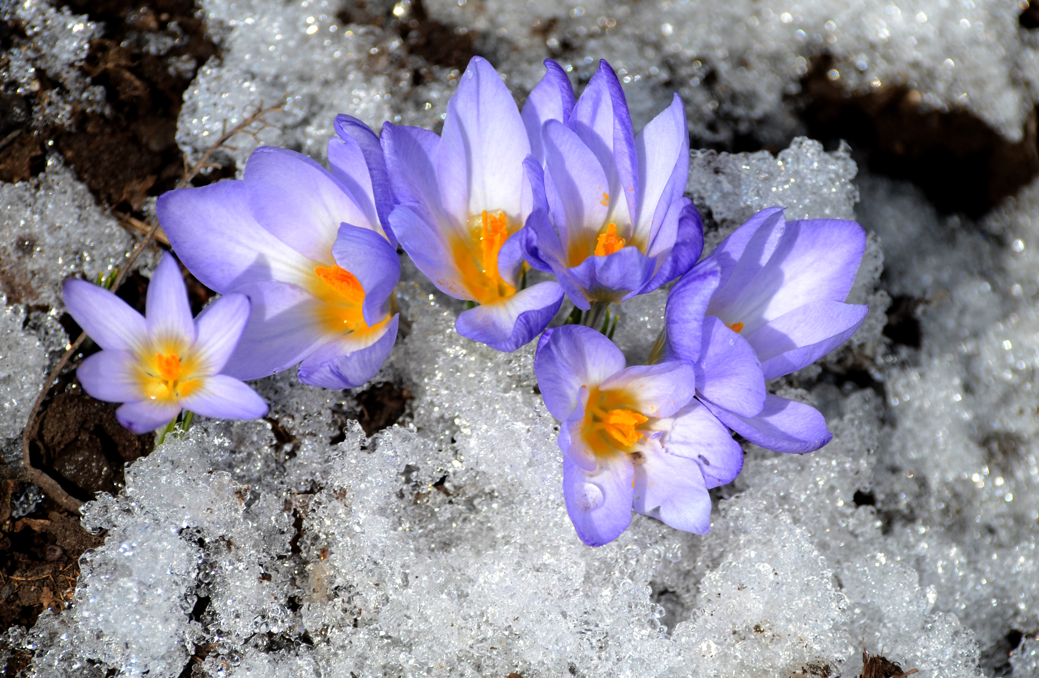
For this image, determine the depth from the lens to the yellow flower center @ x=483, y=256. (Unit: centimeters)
Roughly 18.7 cm.
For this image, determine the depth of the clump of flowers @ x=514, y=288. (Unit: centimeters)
Roughly 18.2 cm.
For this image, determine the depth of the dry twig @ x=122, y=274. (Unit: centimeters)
Roughly 20.9 cm.
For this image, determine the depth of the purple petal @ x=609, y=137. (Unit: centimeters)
Roughly 18.1 cm.
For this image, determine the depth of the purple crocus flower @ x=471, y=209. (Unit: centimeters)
Roughly 18.7 cm.
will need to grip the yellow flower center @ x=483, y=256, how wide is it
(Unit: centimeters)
I'd estimate 1.4 cm.
